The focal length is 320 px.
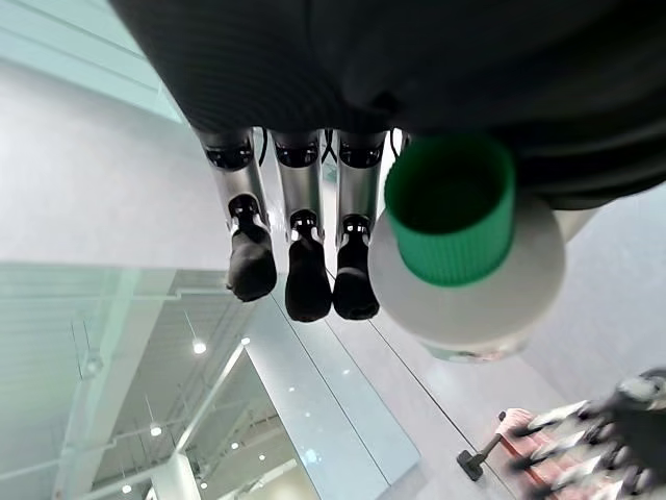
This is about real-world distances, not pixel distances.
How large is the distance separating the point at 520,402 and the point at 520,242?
1169mm

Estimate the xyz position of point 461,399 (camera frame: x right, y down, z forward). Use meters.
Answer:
(0.367, 0.393, 0.984)

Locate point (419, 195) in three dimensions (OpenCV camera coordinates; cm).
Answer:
(1.9, -1.8, 7.9)

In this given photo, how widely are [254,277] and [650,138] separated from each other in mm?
125

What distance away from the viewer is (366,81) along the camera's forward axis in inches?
2.06

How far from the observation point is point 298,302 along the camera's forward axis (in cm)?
14.4

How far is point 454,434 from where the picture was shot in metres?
0.935

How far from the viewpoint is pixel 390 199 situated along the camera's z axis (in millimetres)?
77

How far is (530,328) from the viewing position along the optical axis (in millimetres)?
80

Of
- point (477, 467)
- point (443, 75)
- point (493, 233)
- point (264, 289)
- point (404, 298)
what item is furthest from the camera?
point (477, 467)

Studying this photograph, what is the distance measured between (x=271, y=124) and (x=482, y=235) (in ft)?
0.176

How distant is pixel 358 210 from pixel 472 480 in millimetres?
1017

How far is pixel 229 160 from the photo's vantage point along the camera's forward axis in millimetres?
119

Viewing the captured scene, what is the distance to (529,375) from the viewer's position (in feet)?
3.738

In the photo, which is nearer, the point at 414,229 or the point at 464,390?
the point at 414,229

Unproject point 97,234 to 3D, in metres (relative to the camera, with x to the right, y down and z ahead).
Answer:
(-0.676, -0.097, 0.906)

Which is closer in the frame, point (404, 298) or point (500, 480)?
point (404, 298)

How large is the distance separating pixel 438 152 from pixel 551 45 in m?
0.039

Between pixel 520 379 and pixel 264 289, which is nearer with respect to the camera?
pixel 264 289

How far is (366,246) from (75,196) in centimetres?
106.4

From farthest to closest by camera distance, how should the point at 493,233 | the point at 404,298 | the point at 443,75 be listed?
the point at 404,298 → the point at 493,233 → the point at 443,75

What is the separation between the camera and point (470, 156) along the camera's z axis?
73 mm

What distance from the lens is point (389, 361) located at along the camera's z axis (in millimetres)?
1032
